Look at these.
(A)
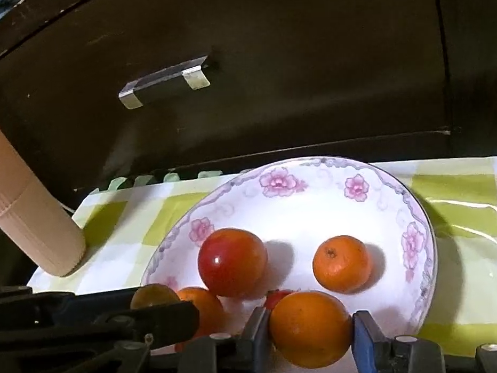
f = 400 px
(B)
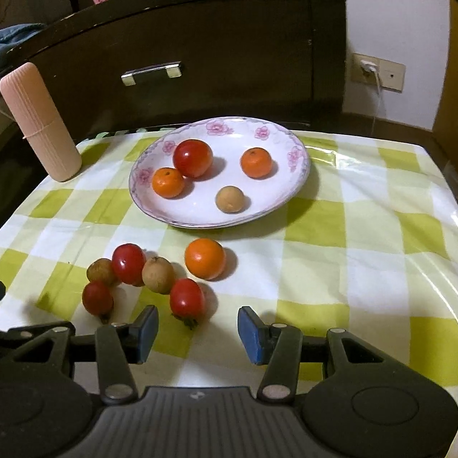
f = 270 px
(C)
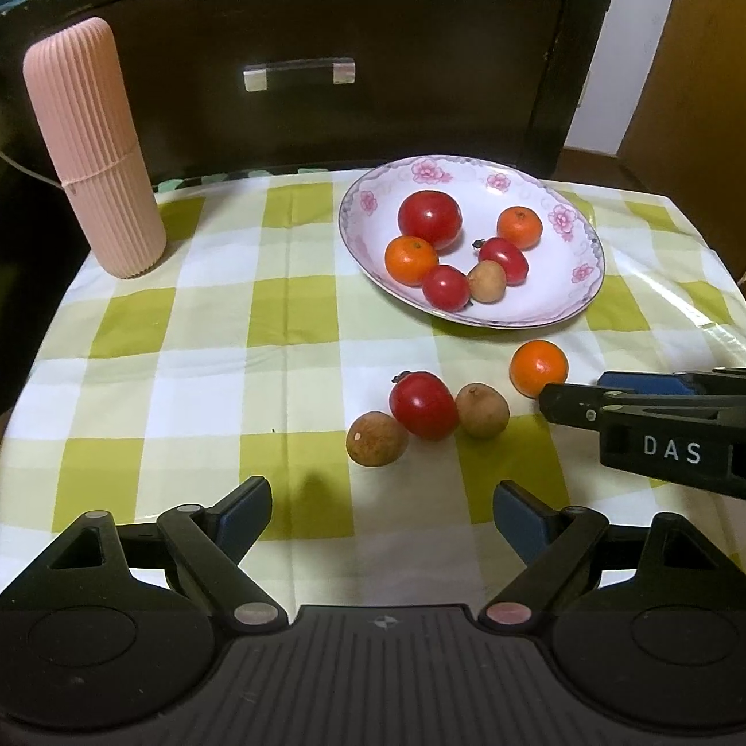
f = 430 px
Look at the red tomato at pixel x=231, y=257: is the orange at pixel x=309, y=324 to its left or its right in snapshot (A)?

right

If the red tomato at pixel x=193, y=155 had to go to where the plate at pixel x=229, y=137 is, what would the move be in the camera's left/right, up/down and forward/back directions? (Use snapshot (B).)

right: 0.044 meters; up: 0.044 meters; forward: 0.050 meters

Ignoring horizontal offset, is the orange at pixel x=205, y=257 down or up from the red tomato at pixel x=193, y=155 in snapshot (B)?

down

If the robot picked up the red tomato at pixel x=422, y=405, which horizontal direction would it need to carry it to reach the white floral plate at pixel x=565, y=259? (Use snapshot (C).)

right

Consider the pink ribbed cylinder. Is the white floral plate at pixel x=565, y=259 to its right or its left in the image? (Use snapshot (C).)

right

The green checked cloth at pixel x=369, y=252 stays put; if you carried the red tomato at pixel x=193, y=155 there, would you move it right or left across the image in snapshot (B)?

right

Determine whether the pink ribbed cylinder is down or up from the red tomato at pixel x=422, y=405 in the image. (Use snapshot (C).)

up

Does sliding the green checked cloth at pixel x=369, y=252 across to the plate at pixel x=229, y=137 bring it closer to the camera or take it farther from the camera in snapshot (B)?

farther

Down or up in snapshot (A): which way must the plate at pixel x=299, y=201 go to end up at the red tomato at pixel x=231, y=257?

down

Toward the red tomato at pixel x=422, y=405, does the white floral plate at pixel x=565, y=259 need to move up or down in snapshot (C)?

down

